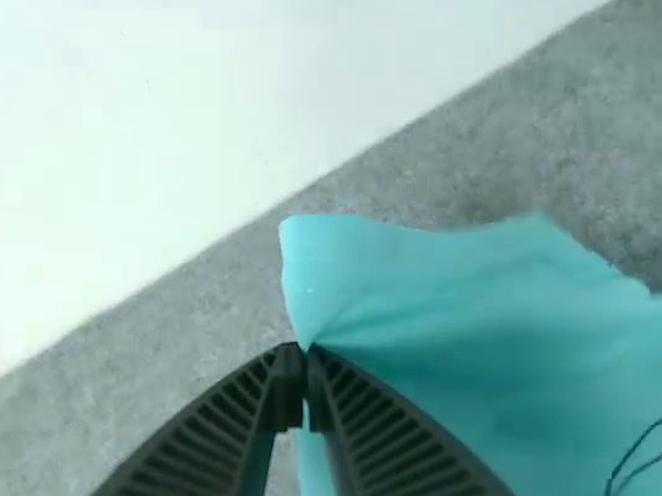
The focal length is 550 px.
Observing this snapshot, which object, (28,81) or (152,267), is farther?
(152,267)

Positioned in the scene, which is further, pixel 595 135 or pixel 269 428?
pixel 595 135

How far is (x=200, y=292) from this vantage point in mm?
401

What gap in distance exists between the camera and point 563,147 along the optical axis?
366mm

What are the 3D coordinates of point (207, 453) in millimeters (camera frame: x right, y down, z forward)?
(-21, 35, 93)

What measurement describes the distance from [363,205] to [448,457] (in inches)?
12.18

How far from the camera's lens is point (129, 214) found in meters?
0.369

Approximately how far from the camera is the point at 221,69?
0.324 metres

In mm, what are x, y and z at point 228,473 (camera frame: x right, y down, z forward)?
(-17, 37, 89)

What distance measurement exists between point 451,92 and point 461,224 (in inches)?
4.39

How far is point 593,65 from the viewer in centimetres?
38.8

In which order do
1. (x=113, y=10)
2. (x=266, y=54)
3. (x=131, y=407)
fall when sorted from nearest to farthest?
(x=113, y=10) < (x=266, y=54) < (x=131, y=407)

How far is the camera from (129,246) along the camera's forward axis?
38.8 centimetres

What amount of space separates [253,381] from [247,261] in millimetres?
289

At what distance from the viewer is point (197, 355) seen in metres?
0.376

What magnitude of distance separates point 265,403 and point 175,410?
0.908 feet

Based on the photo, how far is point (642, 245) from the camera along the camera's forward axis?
0.319m

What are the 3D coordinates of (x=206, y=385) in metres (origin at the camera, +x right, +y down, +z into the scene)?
(-0.082, 0.091, 0.363)

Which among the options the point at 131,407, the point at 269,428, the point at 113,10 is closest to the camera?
the point at 269,428

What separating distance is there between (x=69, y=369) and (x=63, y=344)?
0.075 feet

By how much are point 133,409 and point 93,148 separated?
6.82 inches

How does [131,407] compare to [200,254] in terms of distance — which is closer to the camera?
[131,407]

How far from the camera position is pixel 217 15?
0.990ft
